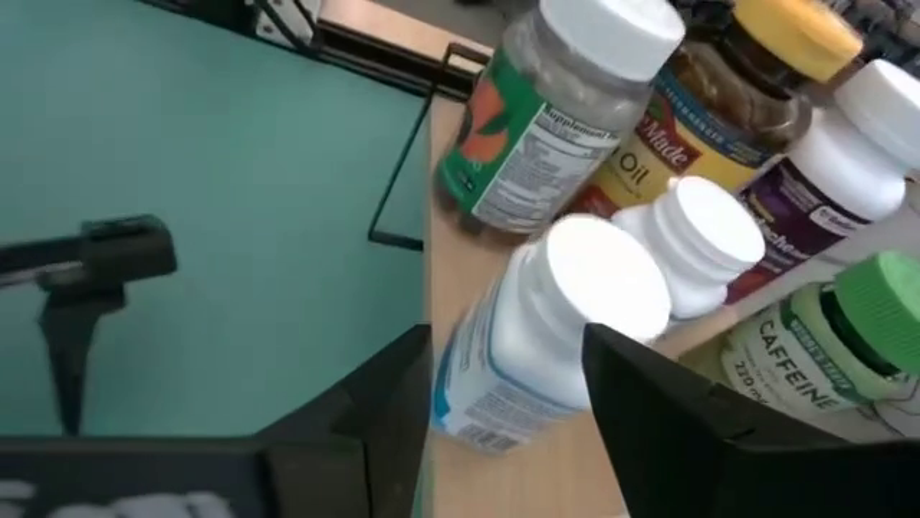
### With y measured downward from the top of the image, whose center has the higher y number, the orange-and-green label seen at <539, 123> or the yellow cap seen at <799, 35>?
the orange-and-green label

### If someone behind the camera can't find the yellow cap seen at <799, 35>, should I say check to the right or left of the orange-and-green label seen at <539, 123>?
right

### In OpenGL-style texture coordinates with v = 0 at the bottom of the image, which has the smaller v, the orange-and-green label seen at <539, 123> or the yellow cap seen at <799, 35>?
the orange-and-green label

